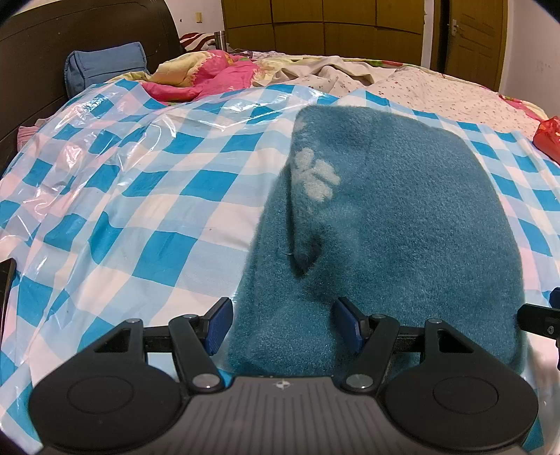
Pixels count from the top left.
Next: the blue-and-white checked plastic sheet at pixel <140, 196> or the spot at pixel <480, 316>, which is closer to the camera?
The spot at pixel <480, 316>
Which is further into the scene, the spot at pixel <208, 267> or the spot at pixel <506, 276>?
The spot at pixel <208, 267>
Please estimate how far the blue-and-white checked plastic sheet at pixel <140, 196> lies from the spot at pixel <506, 276>.
39.2 centimeters
Is the distance from the camera to the spot at pixel <224, 288> smaller than the distance from the camera to the spot at pixel <243, 47>?
Yes
Does the spot at pixel <300, 189> fall at a range of less than 40 centimeters from the camera?
Yes
Distance of the spot at pixel <321, 294> from camera < 10 centimeters?
No
Estimate, in the real 3D scene, the distance from the spot at pixel <208, 267> to the spot at pixel <300, 189>.
10.6 centimeters
